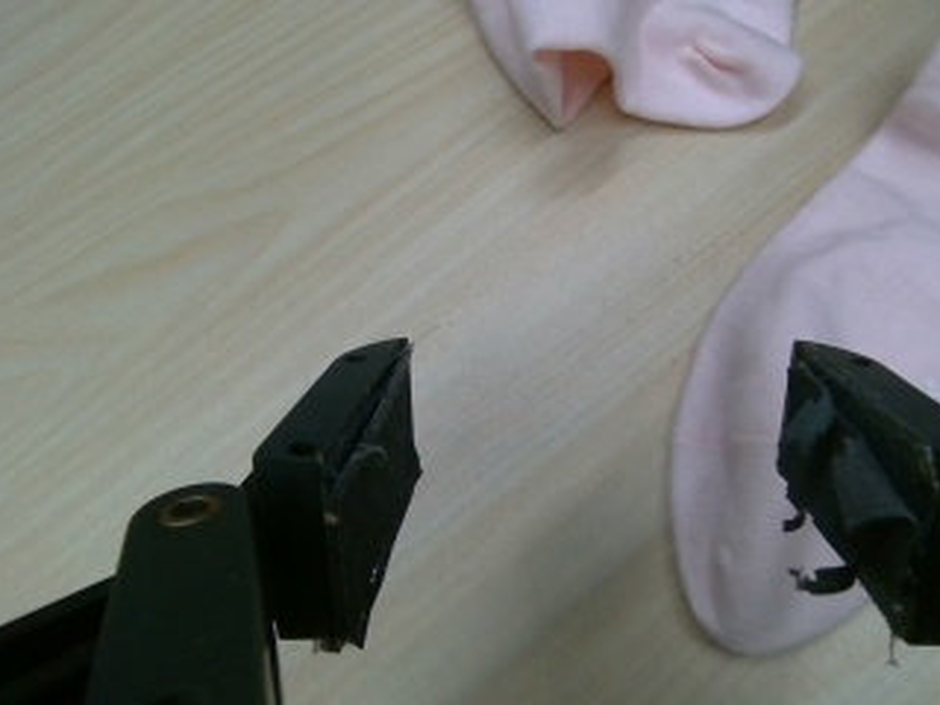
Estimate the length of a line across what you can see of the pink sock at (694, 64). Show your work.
True span ≈ 8.9 cm
Endpoints: (500, 64), (800, 64)
Span in pixels = 800 − 500 = 300 px
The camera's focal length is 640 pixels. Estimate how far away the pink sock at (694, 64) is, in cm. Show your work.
Distance = focal length × true span / span in pixels = 640 × 8.9 / 300 = 19.0 cm
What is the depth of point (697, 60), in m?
0.191
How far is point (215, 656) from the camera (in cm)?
5.0
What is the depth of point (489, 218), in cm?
17.7
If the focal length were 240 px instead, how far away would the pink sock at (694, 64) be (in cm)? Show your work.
Distance = focal length × true span / span in pixels = 240 × 8.9 / 300 = 7.1 cm
